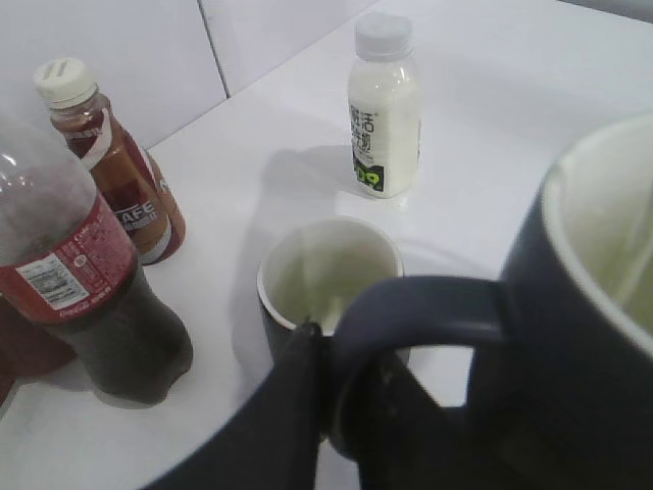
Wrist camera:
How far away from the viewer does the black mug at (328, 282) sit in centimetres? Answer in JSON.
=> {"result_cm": 33}
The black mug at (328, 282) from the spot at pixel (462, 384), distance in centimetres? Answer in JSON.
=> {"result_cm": 11}
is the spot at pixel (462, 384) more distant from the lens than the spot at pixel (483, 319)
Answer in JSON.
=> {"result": true}
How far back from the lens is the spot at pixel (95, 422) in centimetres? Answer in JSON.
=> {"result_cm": 32}
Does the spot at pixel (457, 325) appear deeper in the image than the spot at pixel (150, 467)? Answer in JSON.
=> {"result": false}
